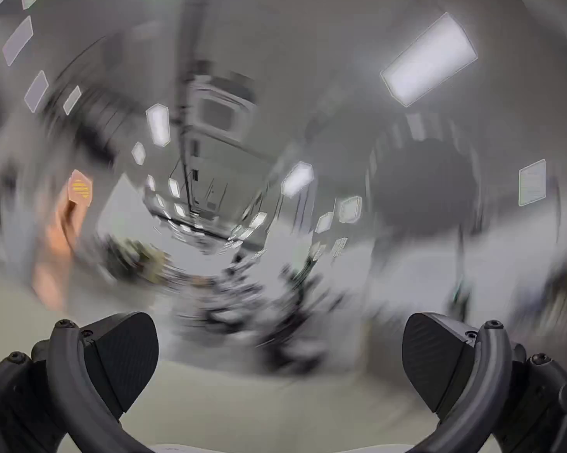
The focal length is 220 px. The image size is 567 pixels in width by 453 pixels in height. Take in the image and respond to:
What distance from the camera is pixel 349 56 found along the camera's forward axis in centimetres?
314.9

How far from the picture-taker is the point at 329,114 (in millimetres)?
4727

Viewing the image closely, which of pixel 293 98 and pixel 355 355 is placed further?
pixel 293 98

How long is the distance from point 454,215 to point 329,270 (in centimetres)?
295.3

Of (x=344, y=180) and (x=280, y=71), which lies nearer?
(x=280, y=71)

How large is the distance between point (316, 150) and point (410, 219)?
17.179ft

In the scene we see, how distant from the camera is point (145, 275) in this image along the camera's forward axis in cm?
593.2

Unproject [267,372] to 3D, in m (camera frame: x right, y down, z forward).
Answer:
(-0.165, 1.602, 2.087)

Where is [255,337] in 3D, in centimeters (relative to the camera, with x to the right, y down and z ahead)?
(-43.0, 172.3, 315.0)

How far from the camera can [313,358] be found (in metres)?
2.279

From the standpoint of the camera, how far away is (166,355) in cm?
185.7

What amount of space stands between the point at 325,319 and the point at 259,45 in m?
5.329

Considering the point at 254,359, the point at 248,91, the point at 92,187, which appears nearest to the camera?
the point at 254,359

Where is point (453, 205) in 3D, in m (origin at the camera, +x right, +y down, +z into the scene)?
(0.979, -0.108, 1.026)

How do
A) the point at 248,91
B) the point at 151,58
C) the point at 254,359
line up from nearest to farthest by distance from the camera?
the point at 254,359, the point at 248,91, the point at 151,58

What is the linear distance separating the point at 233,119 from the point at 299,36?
6.848ft

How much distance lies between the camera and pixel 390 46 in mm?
2643

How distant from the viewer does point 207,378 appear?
0.776 metres

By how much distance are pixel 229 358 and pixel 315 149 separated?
558.3 cm

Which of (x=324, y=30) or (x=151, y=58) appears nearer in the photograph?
(x=324, y=30)

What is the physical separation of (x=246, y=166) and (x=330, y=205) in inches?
150.53

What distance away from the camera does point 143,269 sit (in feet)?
19.118

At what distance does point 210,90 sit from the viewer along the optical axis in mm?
2676
